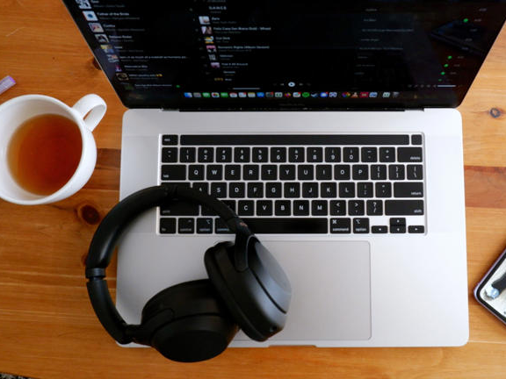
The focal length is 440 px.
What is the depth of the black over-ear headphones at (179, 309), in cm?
50.8
